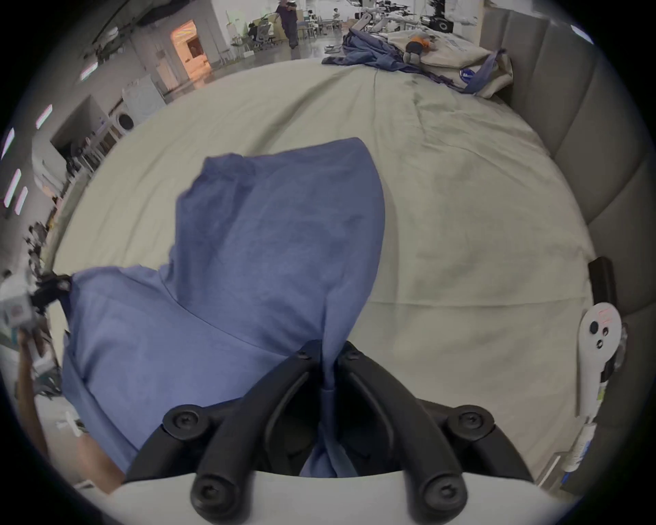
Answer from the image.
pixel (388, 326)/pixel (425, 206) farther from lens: pixel (425, 206)
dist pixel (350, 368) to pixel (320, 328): 3.6 cm
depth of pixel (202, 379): 10.4 cm
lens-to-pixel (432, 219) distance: 13.4 cm
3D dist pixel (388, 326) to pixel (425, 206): 9.7 cm
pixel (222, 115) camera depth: 25.5 cm
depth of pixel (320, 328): 10.9 cm
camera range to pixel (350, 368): 7.8 cm
